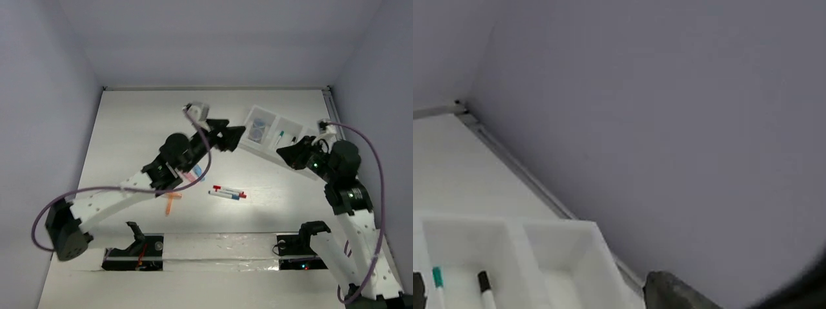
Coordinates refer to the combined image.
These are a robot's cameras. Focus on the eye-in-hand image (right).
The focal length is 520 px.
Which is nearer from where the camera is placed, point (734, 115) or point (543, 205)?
point (734, 115)

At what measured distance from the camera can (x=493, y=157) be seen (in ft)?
2.683

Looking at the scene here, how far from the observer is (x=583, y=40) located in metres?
0.763

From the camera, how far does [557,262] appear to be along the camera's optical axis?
0.664 m

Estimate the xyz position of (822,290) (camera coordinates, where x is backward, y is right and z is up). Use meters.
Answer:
(-0.262, 0.100, -0.067)

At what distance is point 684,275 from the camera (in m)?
0.742

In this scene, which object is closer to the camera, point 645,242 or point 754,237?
point 754,237

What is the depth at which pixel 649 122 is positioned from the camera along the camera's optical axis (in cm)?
73.0

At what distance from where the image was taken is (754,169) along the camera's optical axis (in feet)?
2.189

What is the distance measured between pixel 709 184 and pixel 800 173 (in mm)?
113

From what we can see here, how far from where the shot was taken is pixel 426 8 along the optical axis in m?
0.721

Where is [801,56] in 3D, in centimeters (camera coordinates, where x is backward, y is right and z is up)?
(-61.8, 19.9, 10.6)

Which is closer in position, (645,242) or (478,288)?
(478,288)

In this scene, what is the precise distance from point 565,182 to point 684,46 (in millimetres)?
280

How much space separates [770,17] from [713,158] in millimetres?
177

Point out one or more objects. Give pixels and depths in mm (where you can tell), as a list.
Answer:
- tray (583, 296): 640 mm
- teal pen (439, 284)

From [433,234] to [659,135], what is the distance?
0.335 meters

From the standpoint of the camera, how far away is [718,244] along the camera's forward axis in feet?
2.319
